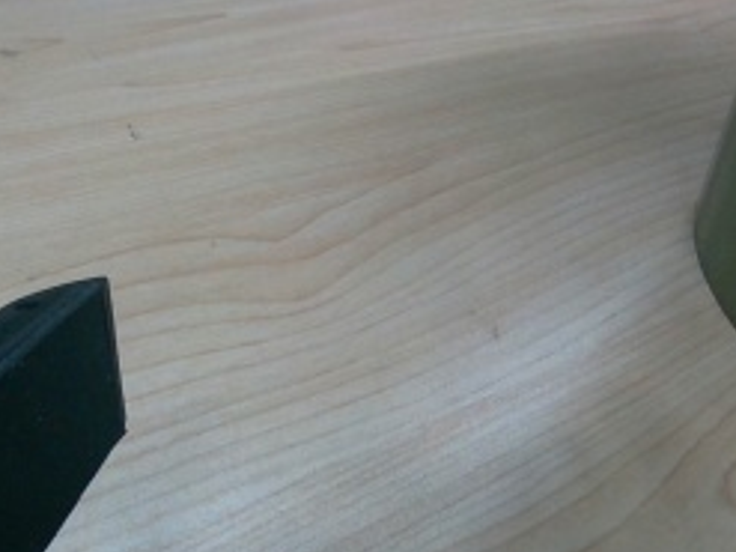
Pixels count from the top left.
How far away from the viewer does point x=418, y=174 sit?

I'd say 212 millimetres.

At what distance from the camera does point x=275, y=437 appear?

About 139 millimetres.

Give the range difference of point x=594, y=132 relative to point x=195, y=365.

Roughly 81 millimetres farther from the camera.

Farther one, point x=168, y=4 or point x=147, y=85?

Point x=168, y=4 sits farther back.

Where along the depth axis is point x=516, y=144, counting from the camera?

I'd estimate 227 millimetres.

